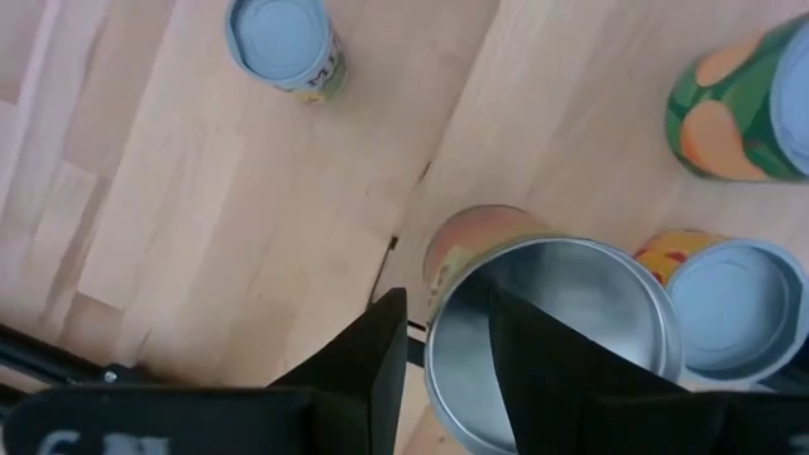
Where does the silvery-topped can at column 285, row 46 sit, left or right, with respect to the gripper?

left

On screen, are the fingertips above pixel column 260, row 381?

yes

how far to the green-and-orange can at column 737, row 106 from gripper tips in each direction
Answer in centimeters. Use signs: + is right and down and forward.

(11.4, -4.8, 6.3)

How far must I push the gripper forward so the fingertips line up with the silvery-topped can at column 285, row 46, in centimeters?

18.1

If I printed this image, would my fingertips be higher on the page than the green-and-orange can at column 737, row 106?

no

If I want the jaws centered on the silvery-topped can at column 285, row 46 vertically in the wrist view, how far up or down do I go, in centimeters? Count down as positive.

-7.8

